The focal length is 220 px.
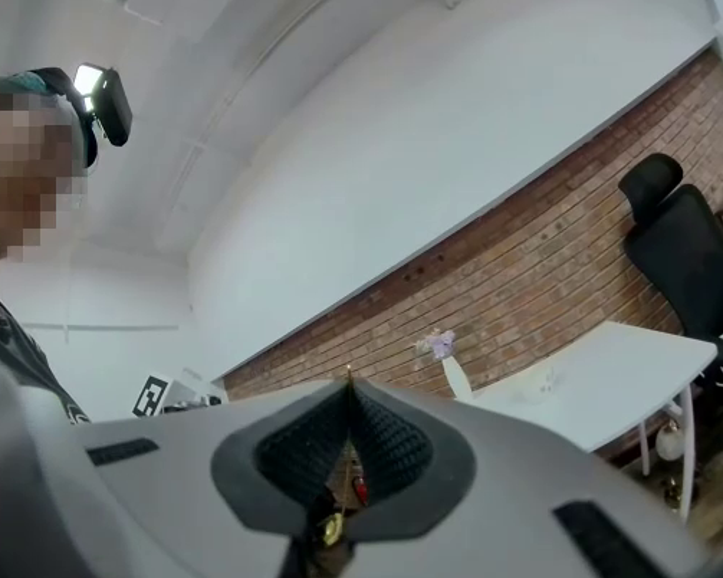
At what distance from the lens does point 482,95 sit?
77.1cm

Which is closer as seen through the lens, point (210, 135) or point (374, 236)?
point (374, 236)

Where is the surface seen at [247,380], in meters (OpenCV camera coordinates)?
(-1.073, 0.890, 1.858)

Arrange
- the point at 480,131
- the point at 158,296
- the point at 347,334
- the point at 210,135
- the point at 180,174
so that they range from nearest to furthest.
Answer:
the point at 480,131
the point at 347,334
the point at 210,135
the point at 180,174
the point at 158,296

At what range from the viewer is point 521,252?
846 millimetres

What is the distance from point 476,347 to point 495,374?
0.501 feet

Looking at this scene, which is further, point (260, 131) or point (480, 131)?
point (260, 131)

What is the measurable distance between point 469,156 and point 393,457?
3.637 ft

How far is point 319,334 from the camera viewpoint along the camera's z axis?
1408mm

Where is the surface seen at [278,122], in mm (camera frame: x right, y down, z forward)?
(-758, -1527, 1594)

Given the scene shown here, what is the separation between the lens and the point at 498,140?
756mm

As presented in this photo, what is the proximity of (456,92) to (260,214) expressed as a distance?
1.59 metres

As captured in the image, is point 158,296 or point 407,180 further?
point 158,296

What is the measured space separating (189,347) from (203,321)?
1.331ft

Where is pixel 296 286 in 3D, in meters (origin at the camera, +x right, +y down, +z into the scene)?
(-0.408, -0.011, 1.333)

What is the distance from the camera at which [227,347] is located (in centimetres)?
179.1

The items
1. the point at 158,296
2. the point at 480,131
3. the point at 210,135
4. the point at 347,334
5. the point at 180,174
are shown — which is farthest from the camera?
the point at 158,296

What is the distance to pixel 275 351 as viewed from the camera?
5.396ft

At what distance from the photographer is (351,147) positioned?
1.16 meters

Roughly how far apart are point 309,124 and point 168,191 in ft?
5.50

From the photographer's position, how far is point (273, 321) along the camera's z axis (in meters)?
1.44

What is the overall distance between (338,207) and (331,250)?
254 millimetres

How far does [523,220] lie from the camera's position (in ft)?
2.74
